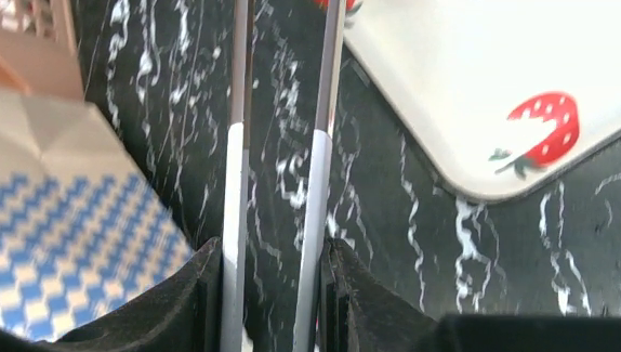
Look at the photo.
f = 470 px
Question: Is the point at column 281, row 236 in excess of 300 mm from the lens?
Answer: Yep.

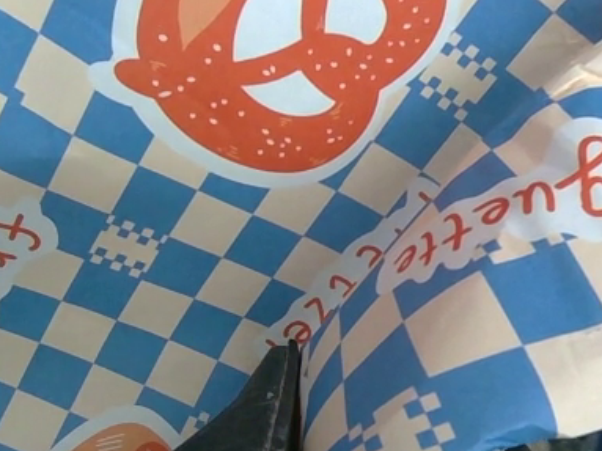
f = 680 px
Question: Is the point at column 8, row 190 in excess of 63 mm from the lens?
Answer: Yep.

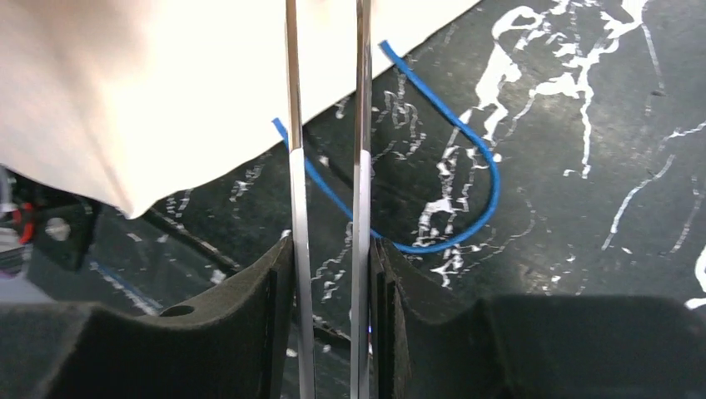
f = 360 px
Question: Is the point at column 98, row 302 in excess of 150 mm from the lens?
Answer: Yep.

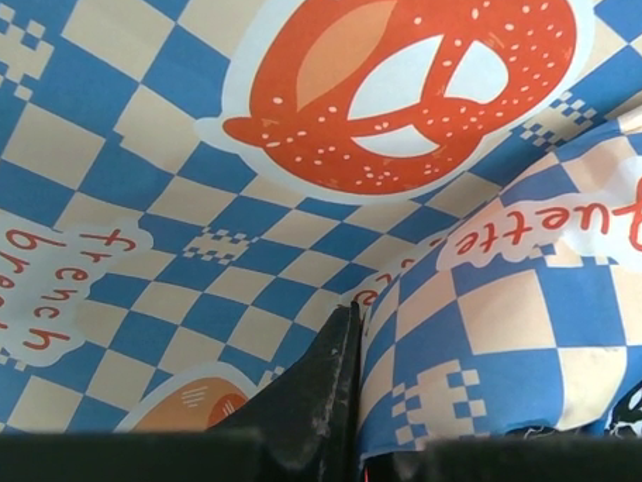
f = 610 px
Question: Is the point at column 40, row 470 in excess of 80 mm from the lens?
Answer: Nope.

